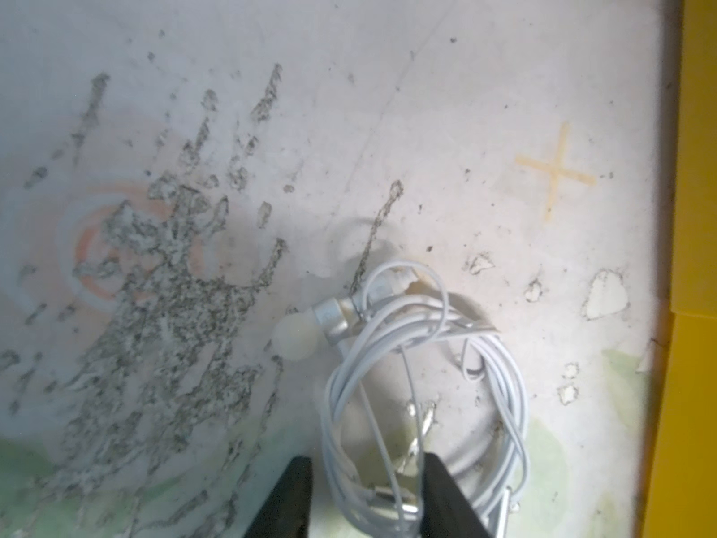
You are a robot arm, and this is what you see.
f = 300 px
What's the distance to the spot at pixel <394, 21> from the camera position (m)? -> That's 0.096 meters.
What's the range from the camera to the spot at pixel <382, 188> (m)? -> The depth is 0.097 meters.
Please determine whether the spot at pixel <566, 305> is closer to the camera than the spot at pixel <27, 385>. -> no
